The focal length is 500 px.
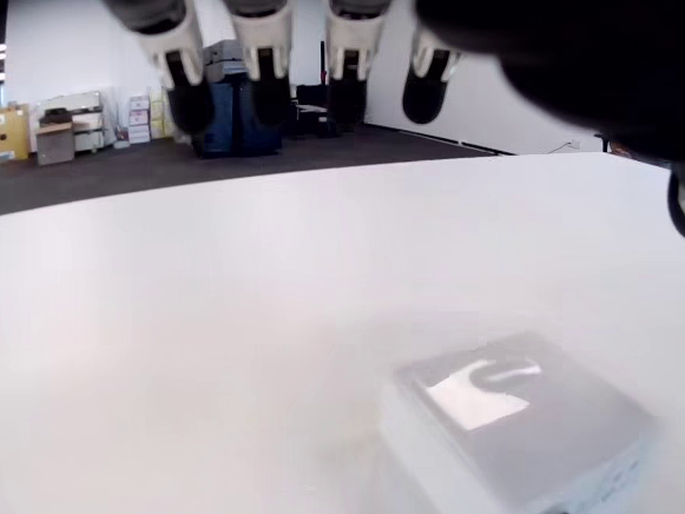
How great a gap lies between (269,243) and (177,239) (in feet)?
0.21

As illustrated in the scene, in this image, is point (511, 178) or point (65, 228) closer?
point (65, 228)

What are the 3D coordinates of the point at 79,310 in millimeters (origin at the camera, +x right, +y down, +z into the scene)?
(-133, 27, 221)

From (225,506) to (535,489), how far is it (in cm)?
7.8

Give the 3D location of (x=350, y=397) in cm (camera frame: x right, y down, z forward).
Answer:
(0.3, 4.9, 16.6)

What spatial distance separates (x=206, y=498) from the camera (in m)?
0.12

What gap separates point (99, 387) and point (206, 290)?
95 millimetres

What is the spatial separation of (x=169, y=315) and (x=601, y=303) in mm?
227

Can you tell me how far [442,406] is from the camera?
11.6 cm

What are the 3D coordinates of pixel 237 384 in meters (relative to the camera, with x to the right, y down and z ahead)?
(-0.038, 0.046, 0.171)

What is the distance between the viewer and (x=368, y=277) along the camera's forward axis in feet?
0.89

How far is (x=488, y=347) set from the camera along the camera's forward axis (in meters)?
0.14

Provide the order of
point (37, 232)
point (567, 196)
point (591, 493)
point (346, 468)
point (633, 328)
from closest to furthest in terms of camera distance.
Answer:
point (591, 493) → point (346, 468) → point (633, 328) → point (37, 232) → point (567, 196)

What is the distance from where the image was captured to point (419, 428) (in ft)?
0.37

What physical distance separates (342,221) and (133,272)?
0.17 meters

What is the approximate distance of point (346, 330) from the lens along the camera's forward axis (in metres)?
0.21

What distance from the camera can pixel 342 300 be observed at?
0.24 metres

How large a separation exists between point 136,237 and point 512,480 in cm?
30.8

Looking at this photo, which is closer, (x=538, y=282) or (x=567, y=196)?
(x=538, y=282)

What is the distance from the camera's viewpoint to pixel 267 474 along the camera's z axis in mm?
128

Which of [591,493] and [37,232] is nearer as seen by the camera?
[591,493]

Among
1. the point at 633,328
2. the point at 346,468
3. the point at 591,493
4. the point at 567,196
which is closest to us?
the point at 591,493

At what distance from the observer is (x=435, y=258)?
0.30m
